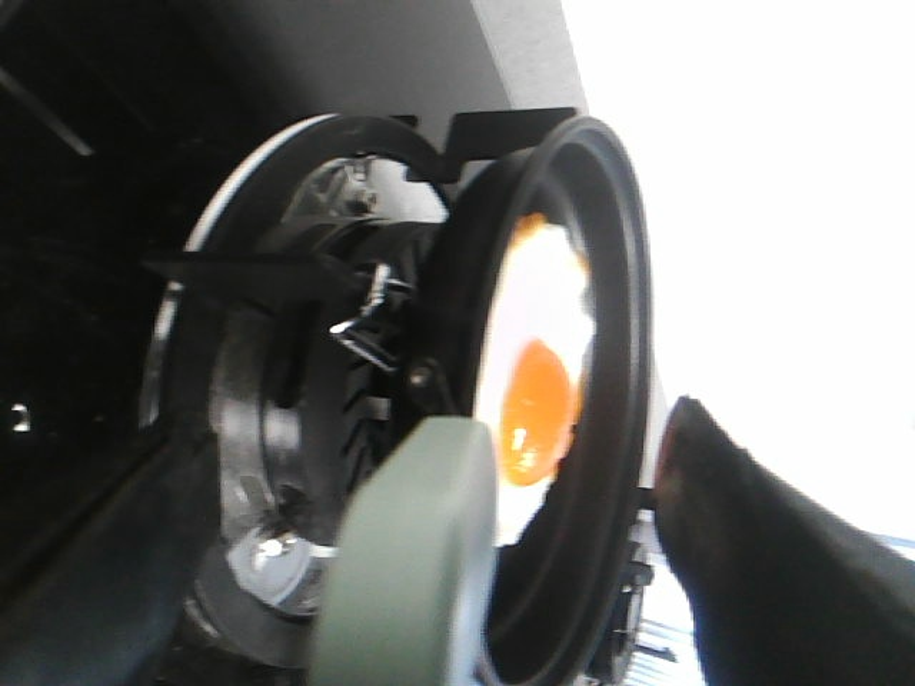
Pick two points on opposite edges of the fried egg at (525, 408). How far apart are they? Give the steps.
Actual size ≈ 10.1 cm
Endpoints: (502, 544), (557, 226)
Size in the image = √((557 − 502)² + (544 − 226)²) = 323 px
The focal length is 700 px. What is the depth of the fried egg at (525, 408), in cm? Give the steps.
Distance from the camera = focal length × actual size / size in the image = 700 × 10.1 / 323 = 21.9 cm
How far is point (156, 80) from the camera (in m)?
0.175
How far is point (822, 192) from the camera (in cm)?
47.6
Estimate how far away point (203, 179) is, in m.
0.189
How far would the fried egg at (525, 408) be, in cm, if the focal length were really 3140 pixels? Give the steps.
Distance from the camera = focal length × actual size / size in the image = 3140 × 10.1 / 323 = 98.2 cm
